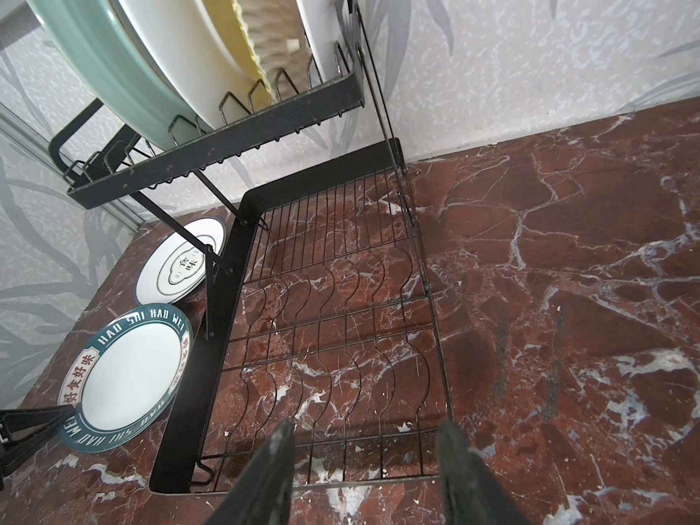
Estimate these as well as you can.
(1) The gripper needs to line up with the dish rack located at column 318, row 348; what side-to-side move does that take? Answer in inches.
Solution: 2.4 in left
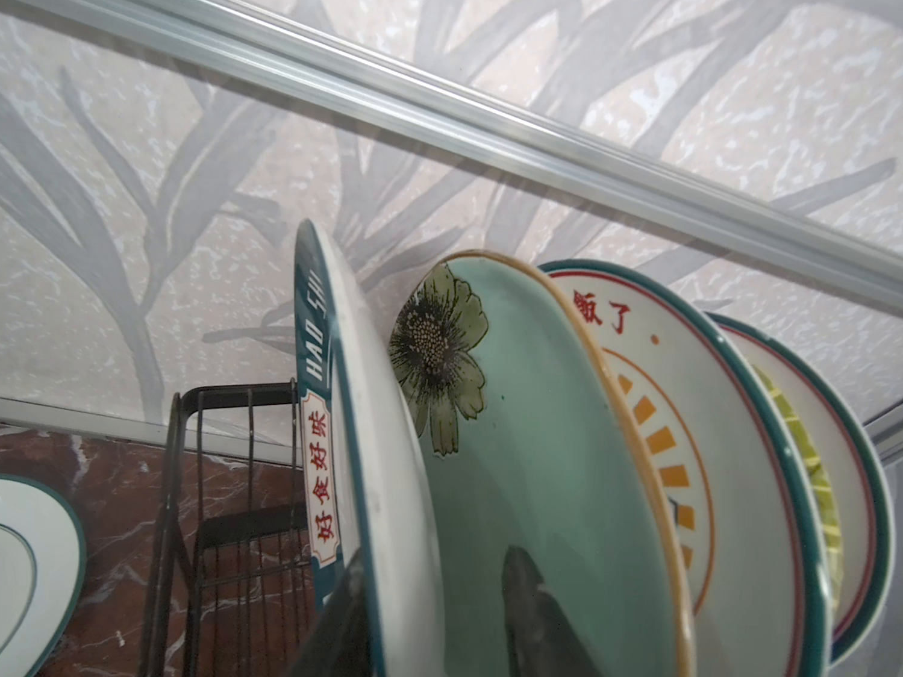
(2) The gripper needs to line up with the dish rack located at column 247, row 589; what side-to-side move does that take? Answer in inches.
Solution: 6.9 in left
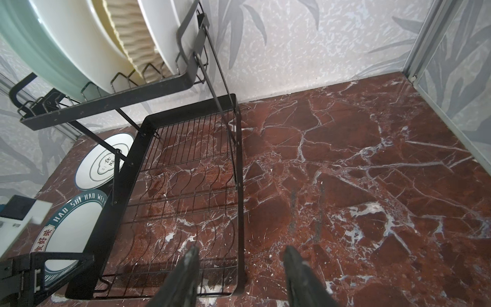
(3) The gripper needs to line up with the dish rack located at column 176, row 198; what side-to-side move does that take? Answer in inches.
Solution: 6.0 in left
